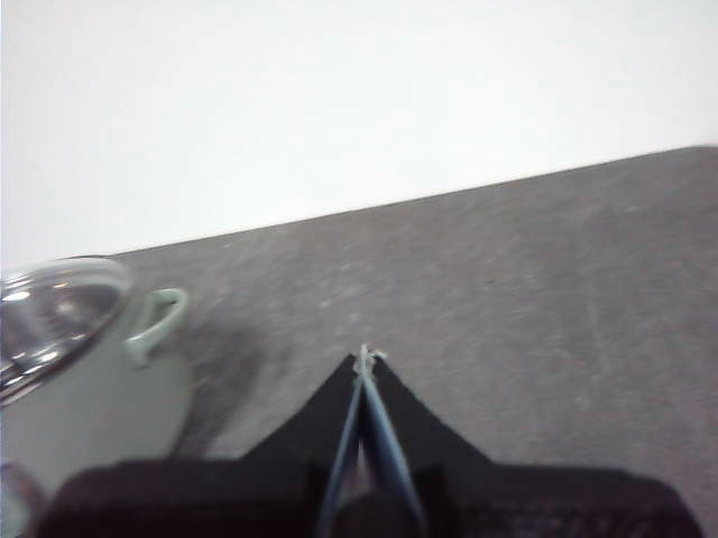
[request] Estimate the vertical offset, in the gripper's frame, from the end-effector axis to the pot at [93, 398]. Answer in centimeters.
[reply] Shift 12.8 cm down.
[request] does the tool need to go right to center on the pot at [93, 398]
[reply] No.
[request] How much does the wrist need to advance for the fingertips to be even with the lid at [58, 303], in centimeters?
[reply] 30.3 cm or so.
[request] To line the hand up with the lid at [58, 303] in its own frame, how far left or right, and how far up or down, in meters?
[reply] You'd move 0.279 m left and 0.125 m down.
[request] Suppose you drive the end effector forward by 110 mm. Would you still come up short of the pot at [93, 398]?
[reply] Yes.
